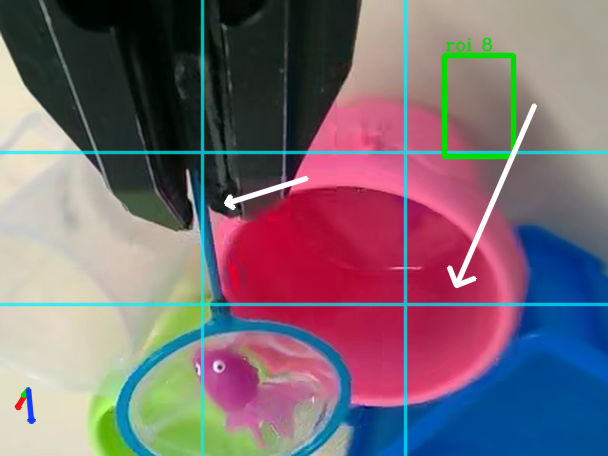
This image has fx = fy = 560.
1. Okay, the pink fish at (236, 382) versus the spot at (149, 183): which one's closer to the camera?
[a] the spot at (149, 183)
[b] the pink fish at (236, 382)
[a] the spot at (149, 183)
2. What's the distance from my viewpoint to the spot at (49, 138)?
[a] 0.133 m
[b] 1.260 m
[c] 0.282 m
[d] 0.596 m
[c] 0.282 m
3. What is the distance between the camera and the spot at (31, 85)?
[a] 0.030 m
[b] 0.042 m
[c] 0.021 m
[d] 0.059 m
[d] 0.059 m
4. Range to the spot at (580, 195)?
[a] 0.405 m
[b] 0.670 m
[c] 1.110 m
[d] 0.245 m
[d] 0.245 m
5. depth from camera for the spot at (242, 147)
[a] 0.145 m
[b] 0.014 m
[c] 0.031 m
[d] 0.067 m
[d] 0.067 m
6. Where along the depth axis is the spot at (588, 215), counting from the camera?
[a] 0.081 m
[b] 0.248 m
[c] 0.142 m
[b] 0.248 m
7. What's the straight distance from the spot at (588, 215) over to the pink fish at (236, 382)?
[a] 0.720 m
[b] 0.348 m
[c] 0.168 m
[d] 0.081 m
[c] 0.168 m
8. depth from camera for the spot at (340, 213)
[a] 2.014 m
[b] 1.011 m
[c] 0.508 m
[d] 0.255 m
[d] 0.255 m
